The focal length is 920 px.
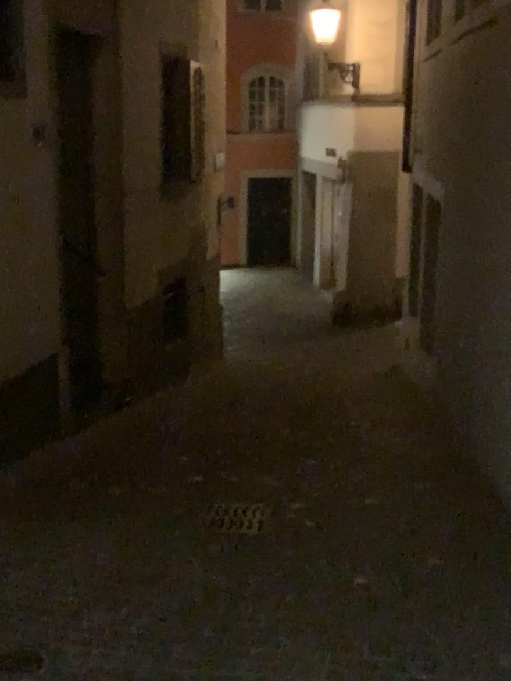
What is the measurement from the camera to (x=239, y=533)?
4931 mm

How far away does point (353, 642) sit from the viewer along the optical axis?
12.2ft

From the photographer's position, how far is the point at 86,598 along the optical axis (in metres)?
4.04

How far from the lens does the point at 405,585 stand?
4.30 m

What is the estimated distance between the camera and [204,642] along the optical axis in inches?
145
